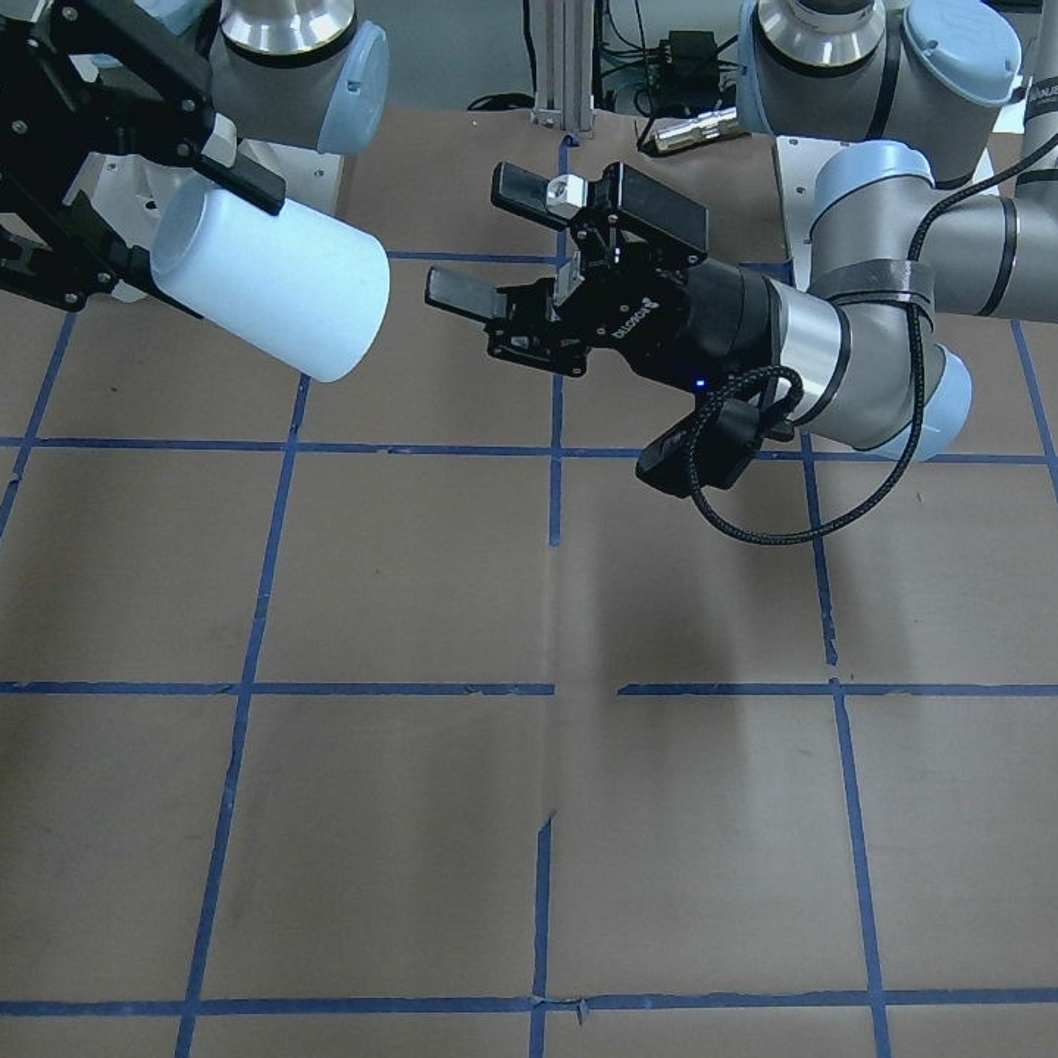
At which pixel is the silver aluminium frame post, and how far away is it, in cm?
(565, 52), 111.1 cm
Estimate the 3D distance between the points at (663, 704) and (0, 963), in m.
0.518
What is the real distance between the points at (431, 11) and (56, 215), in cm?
220.8
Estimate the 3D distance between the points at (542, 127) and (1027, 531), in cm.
70.2
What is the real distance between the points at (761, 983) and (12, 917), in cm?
54.9
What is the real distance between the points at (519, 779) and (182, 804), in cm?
26.2
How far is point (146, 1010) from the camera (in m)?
0.718
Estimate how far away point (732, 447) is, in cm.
52.0
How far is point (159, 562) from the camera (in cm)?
89.9
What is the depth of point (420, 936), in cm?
75.0
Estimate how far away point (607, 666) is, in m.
0.865
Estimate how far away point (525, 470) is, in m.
0.954
